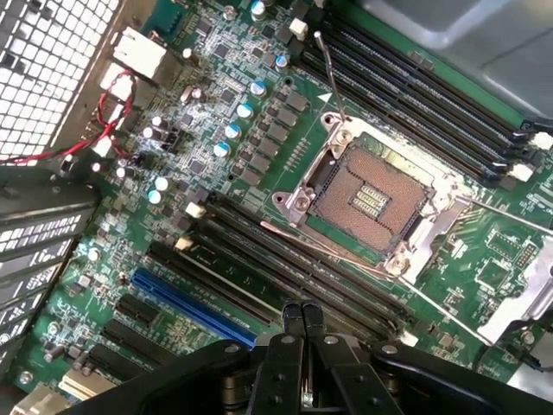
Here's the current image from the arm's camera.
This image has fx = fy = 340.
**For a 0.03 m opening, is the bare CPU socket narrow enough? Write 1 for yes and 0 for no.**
0

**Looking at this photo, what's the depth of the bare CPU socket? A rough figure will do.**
0.21 m

